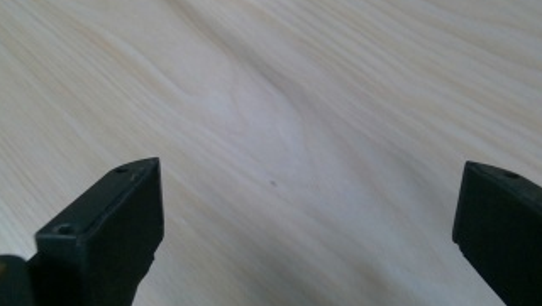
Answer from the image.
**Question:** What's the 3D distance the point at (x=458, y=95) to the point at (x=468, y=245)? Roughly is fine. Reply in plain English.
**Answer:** The actual distance between the point at (x=458, y=95) and the point at (x=468, y=245) is close to 10 centimetres.

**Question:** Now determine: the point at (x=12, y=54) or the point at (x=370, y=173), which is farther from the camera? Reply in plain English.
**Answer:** Between the point at (x=12, y=54) and the point at (x=370, y=173), the more distant from the lens is the point at (x=12, y=54).

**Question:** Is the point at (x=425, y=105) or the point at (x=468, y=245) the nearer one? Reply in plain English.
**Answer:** Of the point at (x=425, y=105) and the point at (x=468, y=245), the lower depth value goes to the point at (x=468, y=245).

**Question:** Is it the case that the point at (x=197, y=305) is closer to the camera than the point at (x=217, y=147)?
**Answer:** yes

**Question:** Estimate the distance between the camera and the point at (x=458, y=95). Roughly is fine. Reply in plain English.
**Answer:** Relative to the camera, the point at (x=458, y=95) sits at a depth of 17 centimetres.

